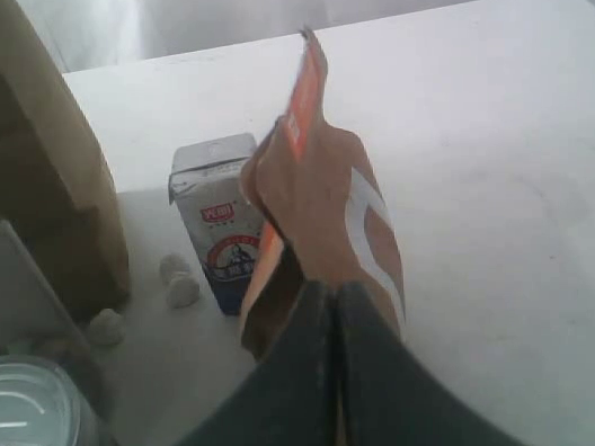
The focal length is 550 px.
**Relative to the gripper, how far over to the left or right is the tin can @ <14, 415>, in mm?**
98 millimeters to the left or so.

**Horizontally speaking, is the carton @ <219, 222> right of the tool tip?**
no

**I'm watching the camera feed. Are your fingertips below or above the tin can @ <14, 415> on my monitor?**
In the picture, the fingertips are above the tin can @ <14, 415>.

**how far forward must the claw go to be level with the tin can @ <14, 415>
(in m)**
Something like 0.038 meters.

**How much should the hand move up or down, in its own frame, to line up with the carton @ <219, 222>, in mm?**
You'd move 56 millimeters down.

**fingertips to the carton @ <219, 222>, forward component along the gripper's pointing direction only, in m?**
Still 0.176 meters.

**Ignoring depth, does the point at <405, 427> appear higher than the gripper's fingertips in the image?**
No.

